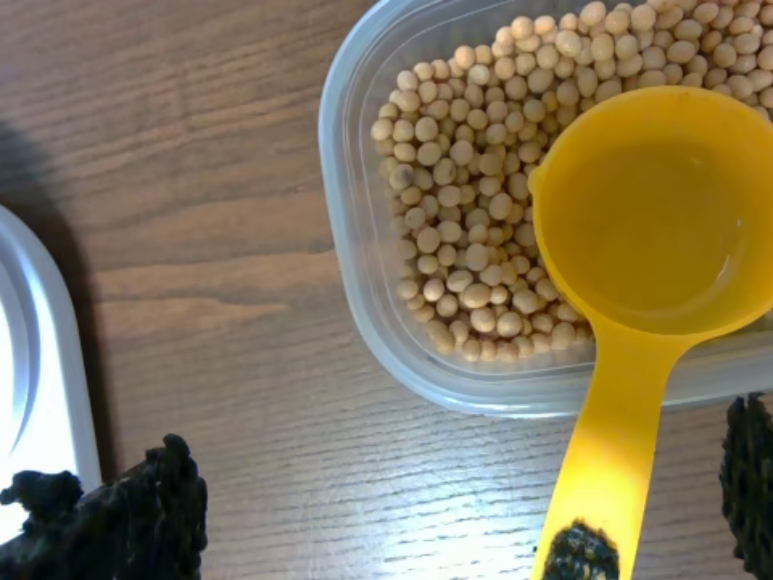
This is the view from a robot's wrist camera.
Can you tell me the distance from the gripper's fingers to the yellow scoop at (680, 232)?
10 centimeters.
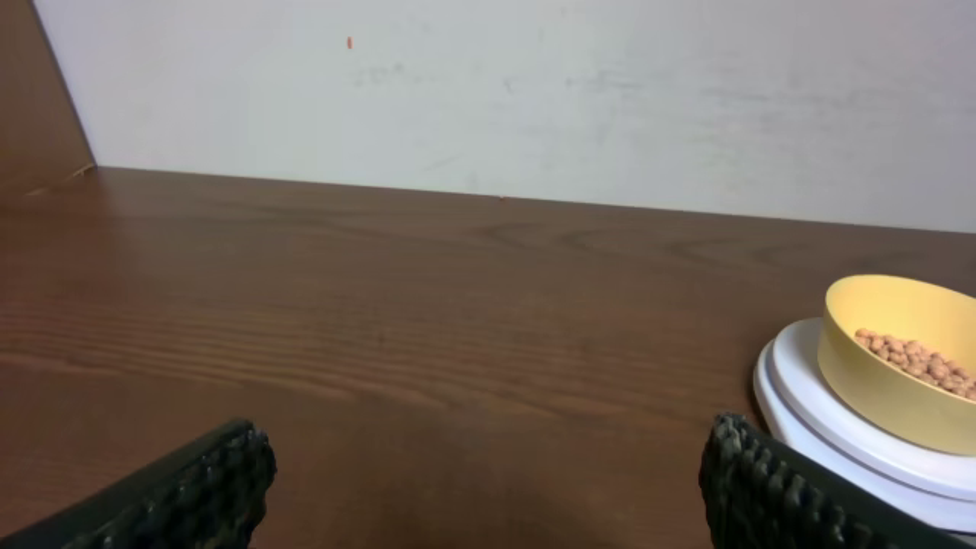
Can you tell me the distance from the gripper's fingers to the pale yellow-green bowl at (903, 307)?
36 centimeters.
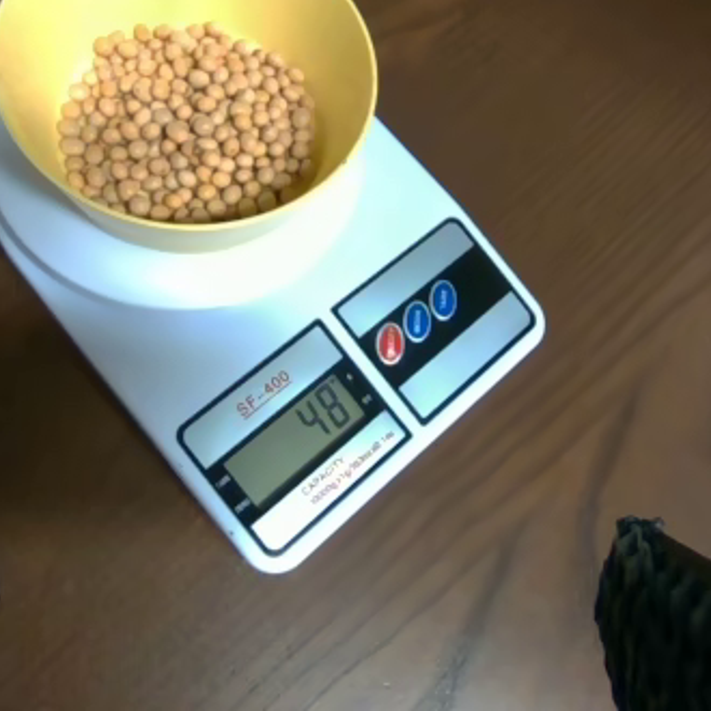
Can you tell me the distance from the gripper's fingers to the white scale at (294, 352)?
16 centimeters.
